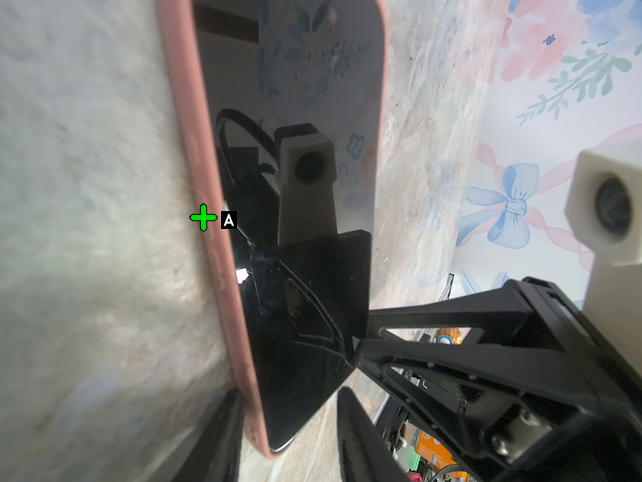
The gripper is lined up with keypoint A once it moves 2.1 centimetres left and 6.3 centimetres up.
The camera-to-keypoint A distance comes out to 6.8 centimetres.
